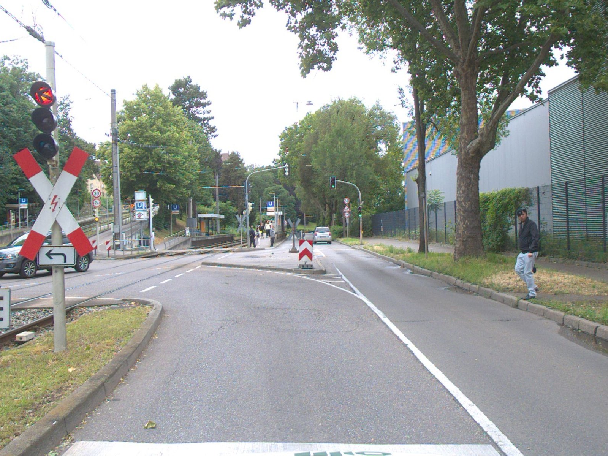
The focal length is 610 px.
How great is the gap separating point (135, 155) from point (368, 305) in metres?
47.9

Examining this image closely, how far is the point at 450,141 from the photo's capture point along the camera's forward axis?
87.0ft

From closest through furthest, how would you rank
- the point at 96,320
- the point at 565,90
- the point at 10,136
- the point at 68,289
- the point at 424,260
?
the point at 96,320 → the point at 68,289 → the point at 424,260 → the point at 565,90 → the point at 10,136

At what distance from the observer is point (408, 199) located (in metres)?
69.4

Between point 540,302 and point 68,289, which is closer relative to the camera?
point 540,302

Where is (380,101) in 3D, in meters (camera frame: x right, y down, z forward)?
(9.40, -14.89, 75.60)

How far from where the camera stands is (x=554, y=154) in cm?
2867

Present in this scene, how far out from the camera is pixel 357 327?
9572 mm

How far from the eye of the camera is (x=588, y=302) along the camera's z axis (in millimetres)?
11092

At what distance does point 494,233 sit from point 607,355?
1905 cm

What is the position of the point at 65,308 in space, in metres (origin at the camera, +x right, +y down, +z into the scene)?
(-4.81, 1.55, 12.48)

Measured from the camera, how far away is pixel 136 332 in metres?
8.32

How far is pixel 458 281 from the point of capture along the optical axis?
57.5ft

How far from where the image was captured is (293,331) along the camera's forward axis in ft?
29.8

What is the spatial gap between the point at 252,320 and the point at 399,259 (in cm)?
1835

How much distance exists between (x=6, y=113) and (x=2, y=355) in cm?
7172

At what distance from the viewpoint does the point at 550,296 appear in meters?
12.5

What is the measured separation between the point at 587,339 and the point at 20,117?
7388cm

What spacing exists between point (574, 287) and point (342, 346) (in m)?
7.76

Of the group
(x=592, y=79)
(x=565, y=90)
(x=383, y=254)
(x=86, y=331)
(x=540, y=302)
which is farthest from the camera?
(x=383, y=254)

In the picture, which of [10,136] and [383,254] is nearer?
[383,254]

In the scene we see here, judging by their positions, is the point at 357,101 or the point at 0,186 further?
the point at 357,101

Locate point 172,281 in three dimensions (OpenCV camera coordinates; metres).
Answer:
(-3.87, 1.49, 18.09)
